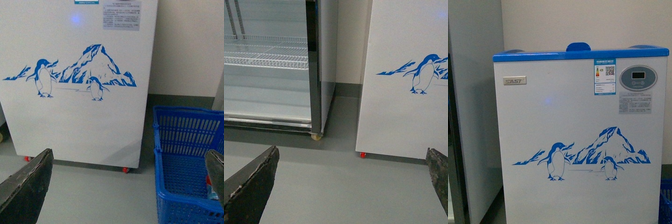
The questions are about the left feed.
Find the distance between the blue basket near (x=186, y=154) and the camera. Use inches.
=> Approx. 34.8 inches.
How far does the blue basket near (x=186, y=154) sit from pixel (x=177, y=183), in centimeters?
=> Approx. 19.3 centimeters.
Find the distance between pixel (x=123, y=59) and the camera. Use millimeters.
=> Approx. 544 millimeters.
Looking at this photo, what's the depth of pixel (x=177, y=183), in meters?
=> Approx. 0.741 meters.
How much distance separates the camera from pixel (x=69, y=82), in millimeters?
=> Approx. 597 millimeters.
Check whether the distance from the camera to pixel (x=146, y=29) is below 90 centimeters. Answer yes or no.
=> Yes.
